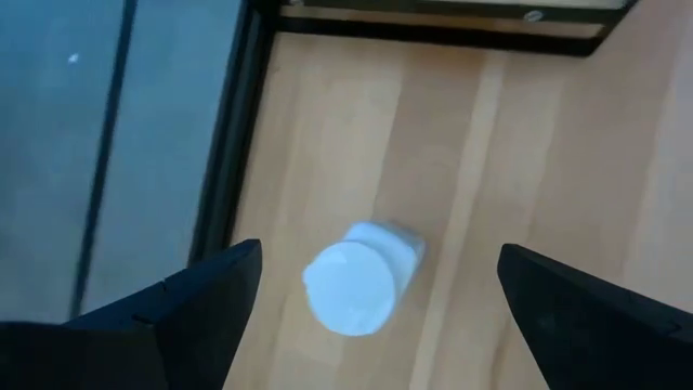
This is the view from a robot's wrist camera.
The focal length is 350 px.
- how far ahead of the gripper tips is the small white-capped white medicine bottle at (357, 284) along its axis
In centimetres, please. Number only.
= 2.5
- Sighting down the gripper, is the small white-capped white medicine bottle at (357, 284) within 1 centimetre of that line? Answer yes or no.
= No.
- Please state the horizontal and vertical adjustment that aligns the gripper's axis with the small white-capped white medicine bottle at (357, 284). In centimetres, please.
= left by 0.7, then down by 2.6
